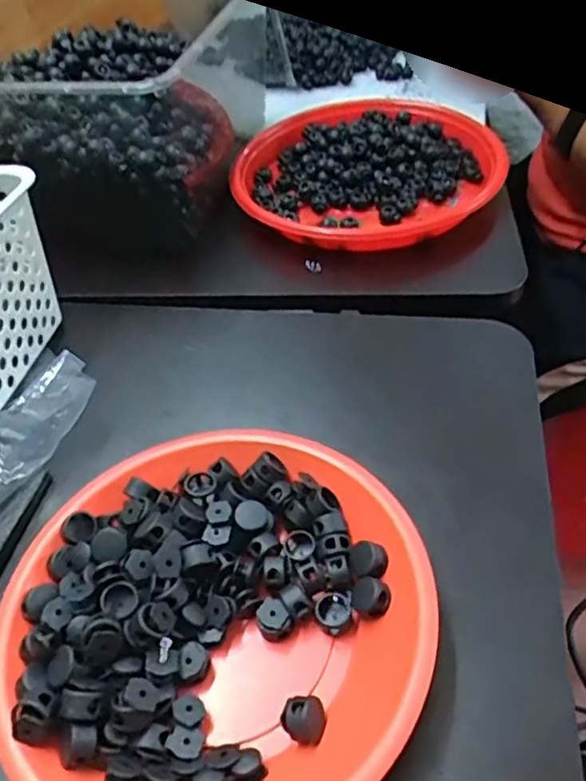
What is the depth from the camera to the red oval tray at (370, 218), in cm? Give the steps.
Edges: (230, 173), (507, 173)
Actual size across the line of sight ~ 24.2 cm
Apparent size = 507 - 230 = 277 px
Focal length ~ 610 px
Distance from the camera = focal length * actual size / apparent size = 610 * 24.2 / 277 = 53.3 cm
